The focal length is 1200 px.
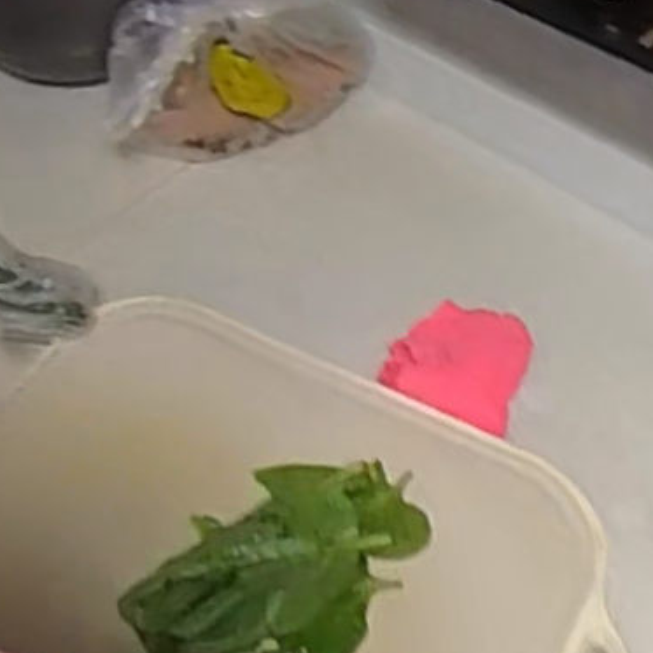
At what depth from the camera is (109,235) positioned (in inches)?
38.78

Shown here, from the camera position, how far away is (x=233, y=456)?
0.790 metres

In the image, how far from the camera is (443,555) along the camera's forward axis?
74.9cm

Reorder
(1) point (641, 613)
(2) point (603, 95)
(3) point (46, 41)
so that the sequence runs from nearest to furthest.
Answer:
(1) point (641, 613) < (2) point (603, 95) < (3) point (46, 41)

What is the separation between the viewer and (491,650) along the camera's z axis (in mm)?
718

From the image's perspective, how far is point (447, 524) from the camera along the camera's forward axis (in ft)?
2.495

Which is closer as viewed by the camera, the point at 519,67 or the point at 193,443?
the point at 193,443

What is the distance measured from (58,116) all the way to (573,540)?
56.8 cm

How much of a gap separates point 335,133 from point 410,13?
4.63 inches

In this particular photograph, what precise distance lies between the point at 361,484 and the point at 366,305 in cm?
24.2

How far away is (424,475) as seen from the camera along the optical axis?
775 millimetres

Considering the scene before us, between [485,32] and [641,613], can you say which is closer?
[641,613]

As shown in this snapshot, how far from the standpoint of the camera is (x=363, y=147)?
985 millimetres

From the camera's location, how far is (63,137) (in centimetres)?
102.1

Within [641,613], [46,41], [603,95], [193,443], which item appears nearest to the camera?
[641,613]

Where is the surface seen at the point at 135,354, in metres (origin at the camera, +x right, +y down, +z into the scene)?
(-0.133, 0.019, 0.841)

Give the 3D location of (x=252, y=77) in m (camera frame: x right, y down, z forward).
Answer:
(-0.057, -0.192, 0.916)

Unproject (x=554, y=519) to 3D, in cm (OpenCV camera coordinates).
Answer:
(14.0, 11.8, 74.4)

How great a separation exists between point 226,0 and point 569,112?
27.8 cm

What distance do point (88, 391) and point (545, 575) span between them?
326mm

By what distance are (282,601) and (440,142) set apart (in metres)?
0.432

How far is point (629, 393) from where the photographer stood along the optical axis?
838 millimetres

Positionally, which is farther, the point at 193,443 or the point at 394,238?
the point at 394,238
